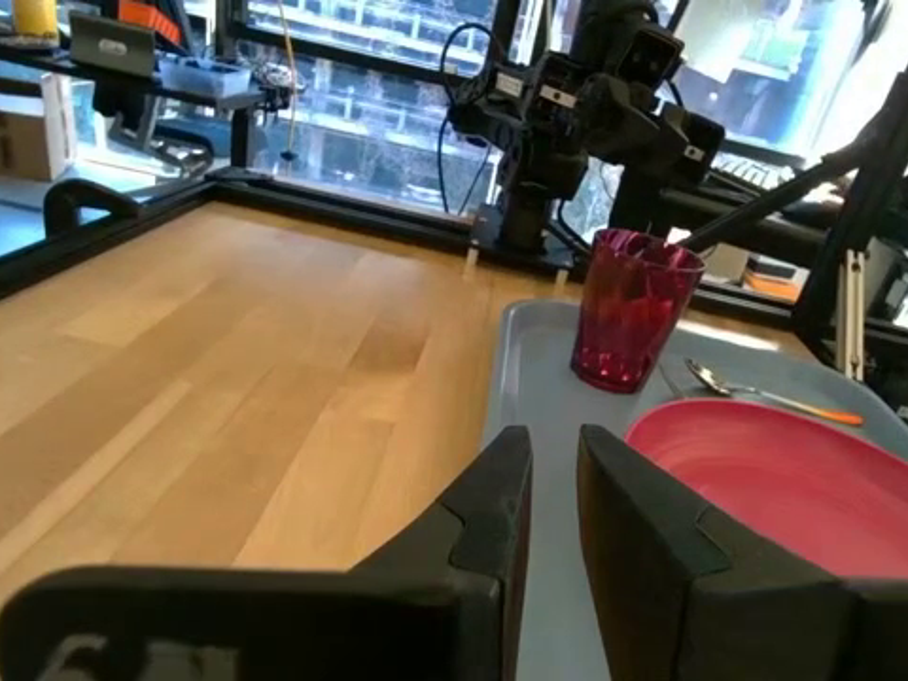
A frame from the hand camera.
(1) How long is the cup near (x=634, y=309) at its longest point? [centimetres] Round it. Answer in JSON.
Solution: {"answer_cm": 13}
(2) Looking at the picture, what's the actual width of the cup near (x=634, y=309)? [centimetres] Round it. Answer in JSON.
Solution: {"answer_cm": 7}
(3) The cup near (x=634, y=309) is how far from the plate near (x=829, y=481)? [centimetres] Round it. Answer in JSON.
Solution: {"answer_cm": 18}
